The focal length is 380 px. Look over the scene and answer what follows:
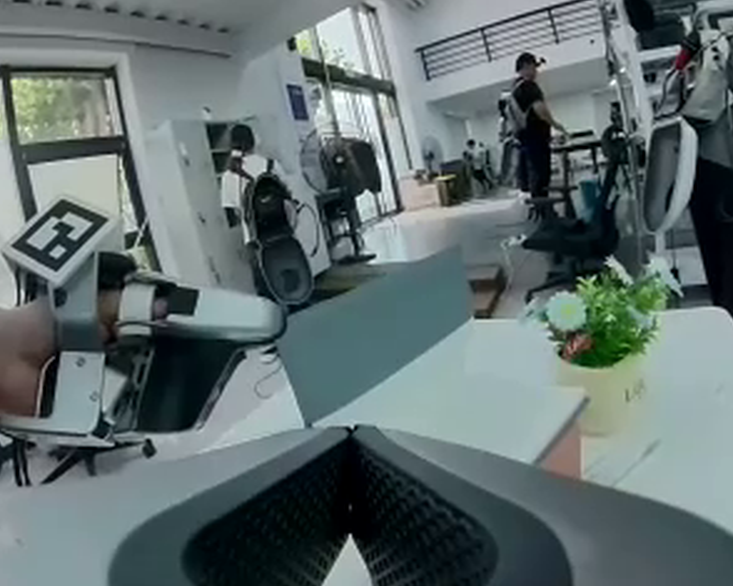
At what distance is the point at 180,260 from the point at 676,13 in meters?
3.843

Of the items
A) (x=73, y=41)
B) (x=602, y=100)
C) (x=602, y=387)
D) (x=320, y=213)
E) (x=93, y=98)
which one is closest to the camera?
(x=602, y=387)

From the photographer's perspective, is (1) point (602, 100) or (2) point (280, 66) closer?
(2) point (280, 66)

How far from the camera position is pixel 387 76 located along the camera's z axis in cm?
513.5

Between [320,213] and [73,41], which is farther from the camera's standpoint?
[320,213]

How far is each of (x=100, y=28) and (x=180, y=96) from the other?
2.959 ft

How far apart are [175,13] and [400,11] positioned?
13.073 feet

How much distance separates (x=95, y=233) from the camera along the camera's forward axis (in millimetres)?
209

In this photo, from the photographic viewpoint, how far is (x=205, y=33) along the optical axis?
2930 millimetres

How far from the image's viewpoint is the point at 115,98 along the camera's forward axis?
2.600m

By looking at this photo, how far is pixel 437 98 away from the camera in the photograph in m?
5.517

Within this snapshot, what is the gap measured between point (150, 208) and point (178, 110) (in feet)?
2.961

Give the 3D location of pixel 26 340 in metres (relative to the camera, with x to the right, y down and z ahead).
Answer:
(-0.209, 0.035, 0.186)

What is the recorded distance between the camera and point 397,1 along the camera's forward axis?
4.890 meters

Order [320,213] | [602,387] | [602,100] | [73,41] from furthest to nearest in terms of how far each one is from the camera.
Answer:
[602,100], [320,213], [73,41], [602,387]

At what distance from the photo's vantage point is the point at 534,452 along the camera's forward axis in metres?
0.268

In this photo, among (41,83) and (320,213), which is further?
(320,213)

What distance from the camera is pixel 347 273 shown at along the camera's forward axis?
3684mm

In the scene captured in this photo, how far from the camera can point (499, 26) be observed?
17.915 ft

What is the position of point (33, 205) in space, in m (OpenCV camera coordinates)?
(-2.392, -0.559, 2.120)

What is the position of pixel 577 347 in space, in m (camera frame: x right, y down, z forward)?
(0.208, 0.058, 0.348)

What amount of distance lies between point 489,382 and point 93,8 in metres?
3.535

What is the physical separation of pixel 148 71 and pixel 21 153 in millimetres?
1247
